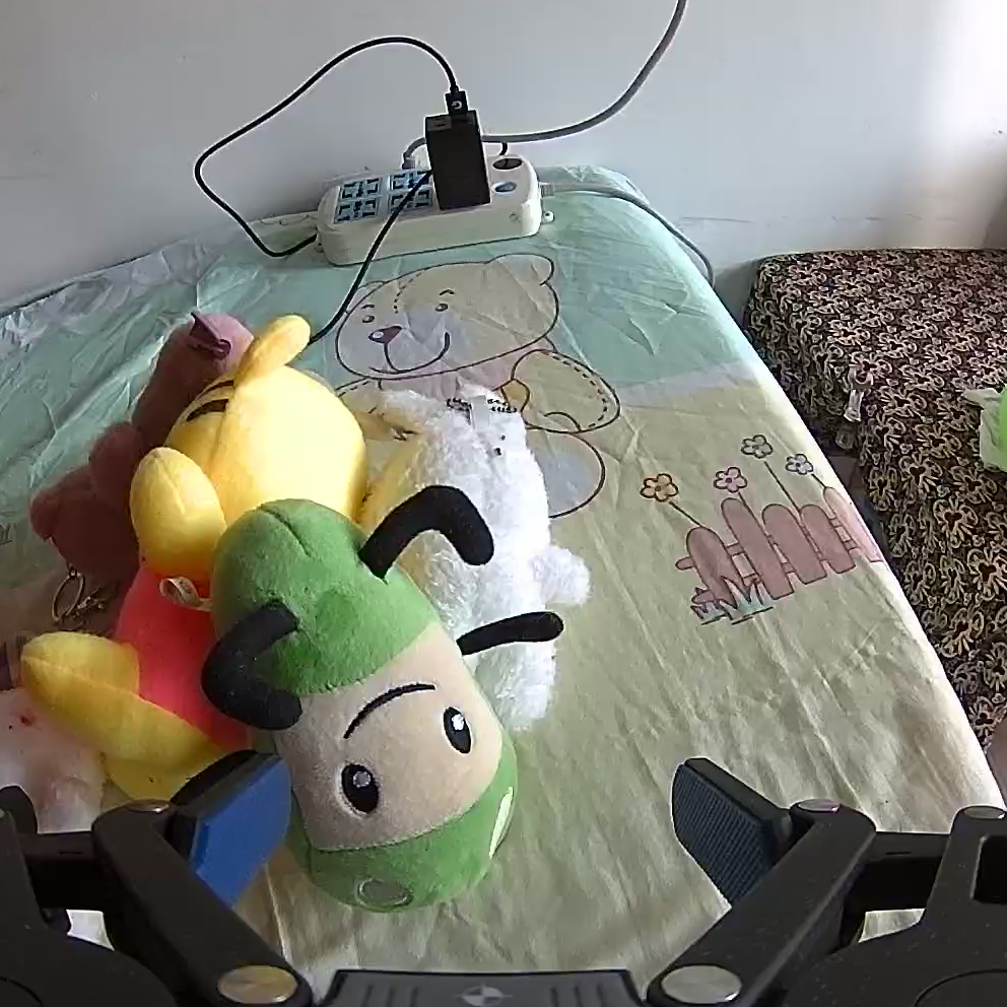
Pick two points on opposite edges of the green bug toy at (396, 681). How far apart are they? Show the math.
Physical size ≈ 12.1 cm
Endpoints: (294, 499), (493, 855)
Size in pixels = sqrt((493 - 294)^2 + (855 - 499)^2) = 408 px
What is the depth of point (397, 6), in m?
0.458
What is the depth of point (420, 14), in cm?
46.7
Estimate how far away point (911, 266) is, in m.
0.682
